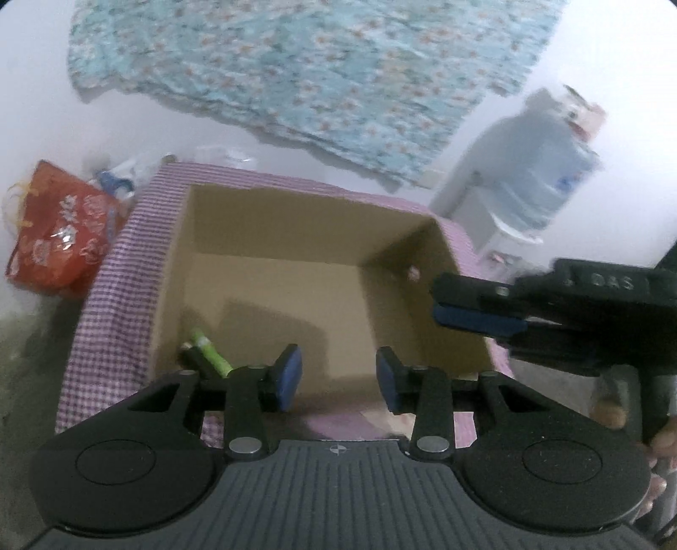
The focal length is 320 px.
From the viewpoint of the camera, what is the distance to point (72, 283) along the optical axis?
1.829 feet

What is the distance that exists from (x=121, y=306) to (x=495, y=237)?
1036mm

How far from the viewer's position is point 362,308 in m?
0.412

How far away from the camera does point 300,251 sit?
1.343 feet

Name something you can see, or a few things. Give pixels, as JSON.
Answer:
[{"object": "white wall", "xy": [51, 85]}]

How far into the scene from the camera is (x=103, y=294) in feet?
0.983

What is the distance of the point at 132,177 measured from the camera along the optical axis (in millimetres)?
833

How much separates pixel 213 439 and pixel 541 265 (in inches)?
70.09

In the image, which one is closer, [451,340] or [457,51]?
[451,340]

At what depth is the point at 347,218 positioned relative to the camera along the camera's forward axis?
0.376m

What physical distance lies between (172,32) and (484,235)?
1157mm

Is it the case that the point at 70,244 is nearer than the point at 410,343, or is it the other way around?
the point at 410,343

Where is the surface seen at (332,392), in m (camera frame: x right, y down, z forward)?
(-0.008, 0.124, 0.331)

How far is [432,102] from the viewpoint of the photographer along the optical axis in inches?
32.22

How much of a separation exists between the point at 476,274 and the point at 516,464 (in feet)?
1.736

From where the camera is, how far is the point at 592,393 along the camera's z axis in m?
1.152

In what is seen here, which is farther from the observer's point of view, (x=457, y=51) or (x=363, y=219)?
(x=457, y=51)

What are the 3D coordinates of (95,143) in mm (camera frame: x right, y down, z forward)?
(-844, -468, 780)
